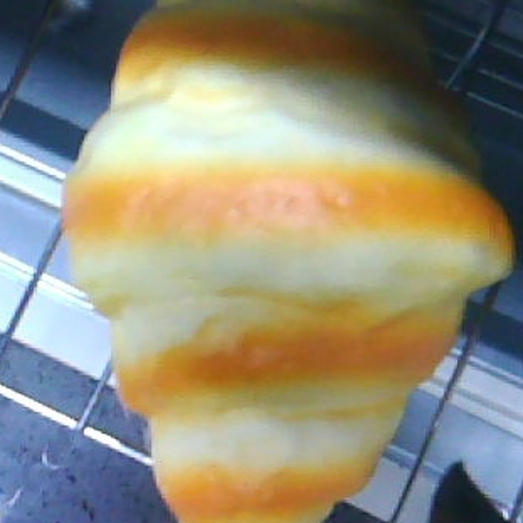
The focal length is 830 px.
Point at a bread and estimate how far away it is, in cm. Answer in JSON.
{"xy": [285, 229], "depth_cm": 13.6}
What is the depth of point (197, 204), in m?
0.139
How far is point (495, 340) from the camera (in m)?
0.221
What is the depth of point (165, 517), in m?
0.250
